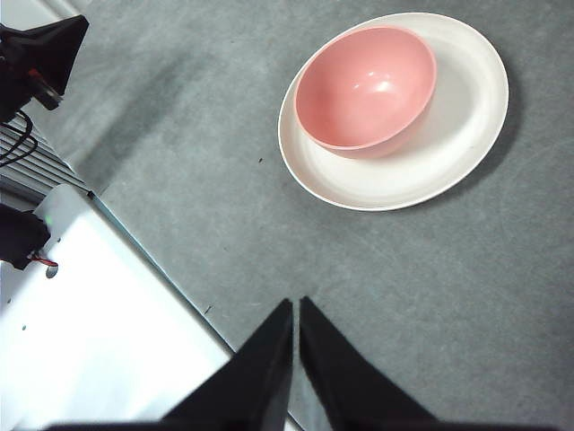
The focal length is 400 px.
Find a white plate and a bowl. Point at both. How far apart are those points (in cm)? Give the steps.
White plate: at (461, 127), depth: about 34.9 cm
Bowl: at (363, 90), depth: about 38.8 cm
Offset in the image plane: about 8.9 cm
Depth offset = 38.8 - 34.9 = 3.9 cm
Total distance = sqrt(offset in the image plane^2 + depth offset^2) = sqrt(8.9^2 + 3.9^2) = 9.7 cm
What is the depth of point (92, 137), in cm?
53.8
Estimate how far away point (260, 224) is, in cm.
39.2
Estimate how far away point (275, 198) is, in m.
0.397
